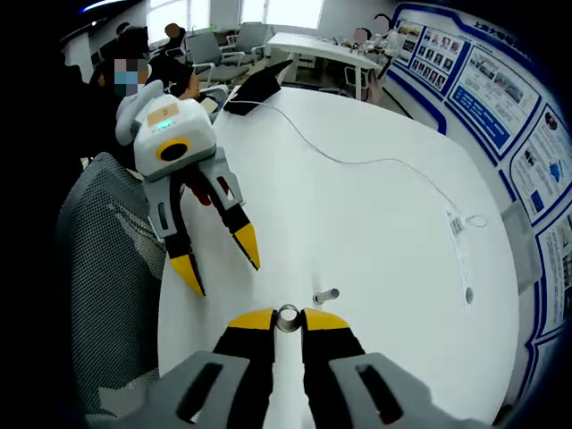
**Question:** When you look at this picture and think about how far things are from the camera, which would you say is nearer, the surface at (156, 181) or the surface at (416, 328)?
**Answer:** The surface at (156, 181) is closest.

**Question:** Tell me the distance from the viewpoint to the surface at (326, 262). [m]
**Answer:** The camera is 0.262 meters from the surface at (326, 262).

**Question:** The surface at (433, 196) is how far from the camera (m)?
**Answer:** About 0.374 meters.

**Question:** how far away is the surface at (410, 357) from the surface at (433, 196)
[m]
**Answer:** 0.376 meters or so.

**Question:** distance from camera to the surface at (410, 357) (m)?
**Answer:** About 0.195 meters.

**Question:** The surface at (340, 152) nearer to the lens than the surface at (164, 143)?
**Answer:** No

